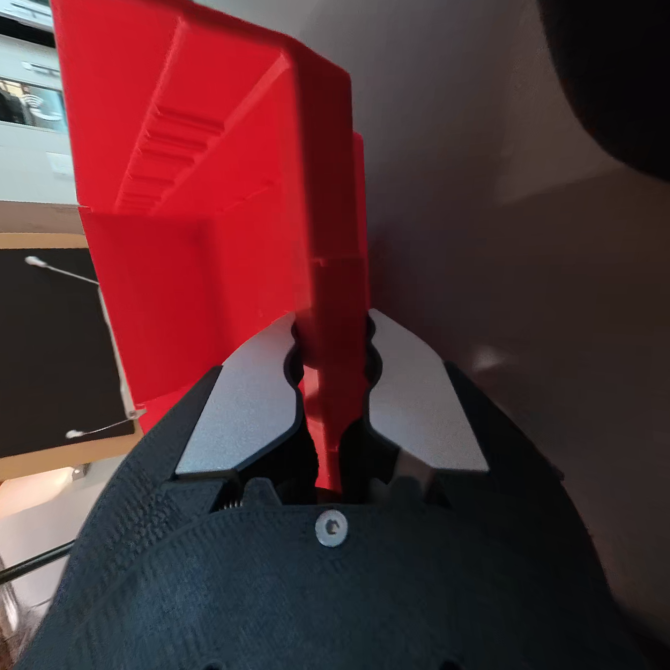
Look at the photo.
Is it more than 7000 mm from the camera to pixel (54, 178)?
Nope.
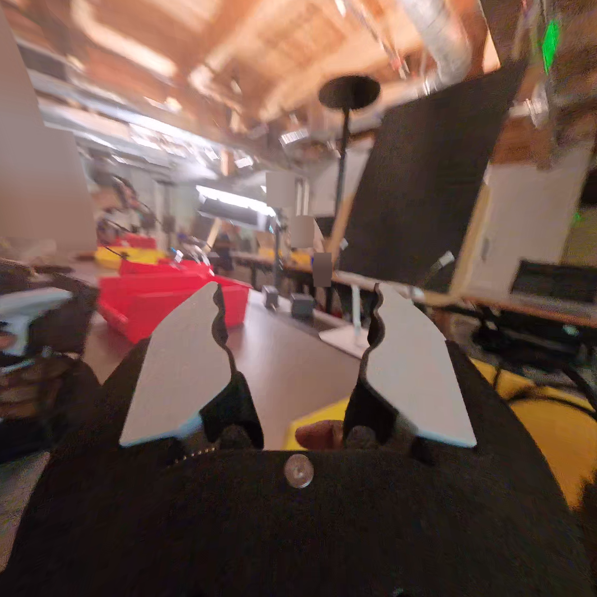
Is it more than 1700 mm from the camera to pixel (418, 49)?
Yep.
